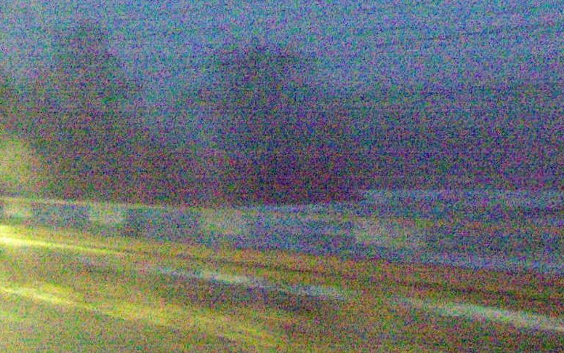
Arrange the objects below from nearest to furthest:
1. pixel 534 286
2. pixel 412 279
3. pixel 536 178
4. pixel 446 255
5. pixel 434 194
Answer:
pixel 536 178
pixel 434 194
pixel 534 286
pixel 412 279
pixel 446 255

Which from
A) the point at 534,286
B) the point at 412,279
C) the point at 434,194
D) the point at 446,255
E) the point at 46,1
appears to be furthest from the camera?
the point at 446,255

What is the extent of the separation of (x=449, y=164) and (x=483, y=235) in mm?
35488

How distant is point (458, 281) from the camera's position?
72.9 ft

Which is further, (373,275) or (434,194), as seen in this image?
(373,275)

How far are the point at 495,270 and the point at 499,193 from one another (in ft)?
53.6

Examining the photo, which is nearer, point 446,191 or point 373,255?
point 446,191

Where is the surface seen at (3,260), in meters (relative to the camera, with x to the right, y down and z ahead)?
(-4.44, 1.30, 11.44)

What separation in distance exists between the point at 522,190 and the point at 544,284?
14911 millimetres

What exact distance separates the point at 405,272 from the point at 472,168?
16.5m

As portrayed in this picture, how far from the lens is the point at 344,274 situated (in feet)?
79.4

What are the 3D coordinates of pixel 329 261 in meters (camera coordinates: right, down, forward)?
(1.64, 2.86, 25.37)

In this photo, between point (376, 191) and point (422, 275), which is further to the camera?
point (422, 275)

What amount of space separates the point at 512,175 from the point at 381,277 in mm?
16559

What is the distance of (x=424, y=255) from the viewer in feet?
89.2

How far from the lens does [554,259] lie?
25.6 metres

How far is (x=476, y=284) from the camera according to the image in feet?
71.0

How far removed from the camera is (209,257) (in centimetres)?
2838

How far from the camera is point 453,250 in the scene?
98.2ft

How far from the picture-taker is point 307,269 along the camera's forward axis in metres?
25.1

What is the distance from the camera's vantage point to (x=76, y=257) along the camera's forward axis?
1062cm

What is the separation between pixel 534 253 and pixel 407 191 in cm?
2177

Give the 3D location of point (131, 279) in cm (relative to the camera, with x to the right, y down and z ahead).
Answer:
(-567, 377, 2737)
